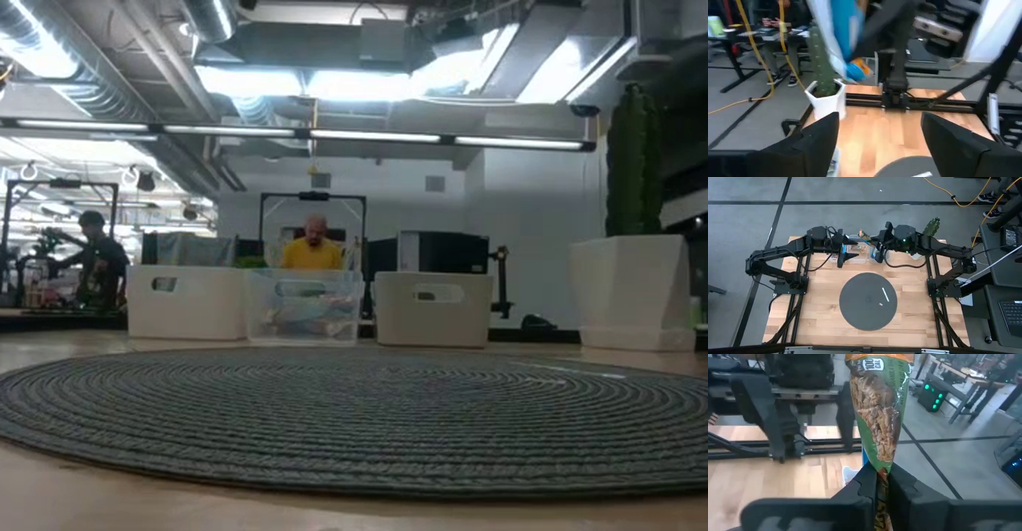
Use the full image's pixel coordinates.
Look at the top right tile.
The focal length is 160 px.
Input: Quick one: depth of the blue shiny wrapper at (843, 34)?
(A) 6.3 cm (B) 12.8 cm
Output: B
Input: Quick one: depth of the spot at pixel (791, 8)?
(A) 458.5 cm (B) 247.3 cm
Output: B
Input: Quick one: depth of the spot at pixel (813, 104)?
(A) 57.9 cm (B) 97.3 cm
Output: A
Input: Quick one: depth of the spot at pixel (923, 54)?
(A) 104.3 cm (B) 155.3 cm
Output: A
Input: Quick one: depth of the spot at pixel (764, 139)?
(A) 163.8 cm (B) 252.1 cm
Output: A
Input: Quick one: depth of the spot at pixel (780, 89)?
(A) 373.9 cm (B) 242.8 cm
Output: B
